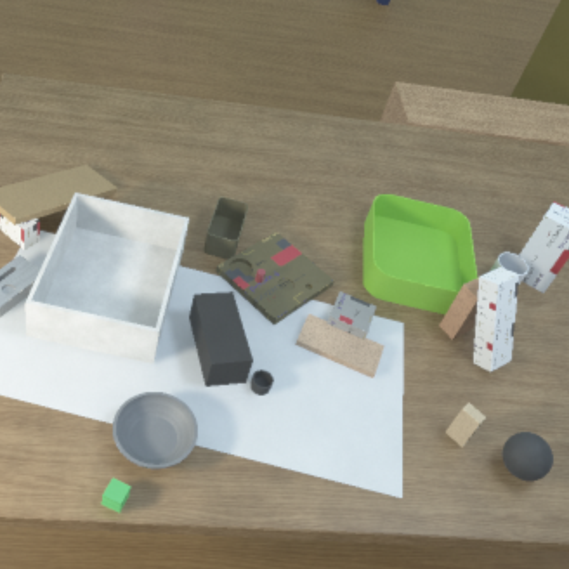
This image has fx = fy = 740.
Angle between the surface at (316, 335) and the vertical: 90°
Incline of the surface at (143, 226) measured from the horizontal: 90°
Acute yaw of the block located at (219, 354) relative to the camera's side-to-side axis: 74°
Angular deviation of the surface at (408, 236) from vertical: 90°
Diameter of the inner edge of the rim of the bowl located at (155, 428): 10.4 centimeters
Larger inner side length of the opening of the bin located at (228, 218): 9.9 centimeters
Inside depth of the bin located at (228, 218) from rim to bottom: 4.4 centimeters
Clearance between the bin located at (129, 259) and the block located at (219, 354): 3.5 centimeters
